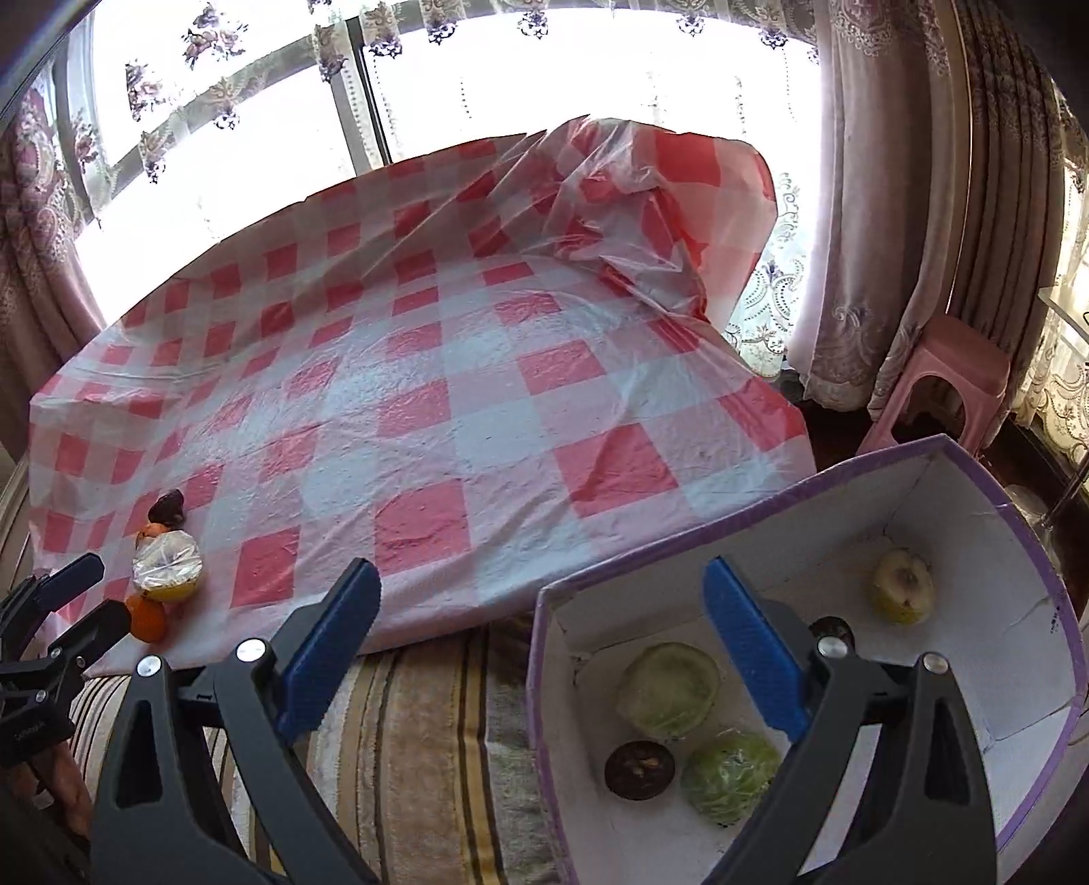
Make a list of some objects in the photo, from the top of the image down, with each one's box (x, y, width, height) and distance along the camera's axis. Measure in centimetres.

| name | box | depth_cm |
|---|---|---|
| red checkered tablecloth | [30, 120, 783, 547] | 32.0 |
| dark brown round vegetable | [809, 615, 47, 36] | 21.6 |
| green cabbage | [616, 643, 105, 98] | 20.3 |
| green cabbage | [680, 730, 101, 96] | 15.8 |
| dark brown round vegetable | [604, 741, 72, 60] | 17.9 |

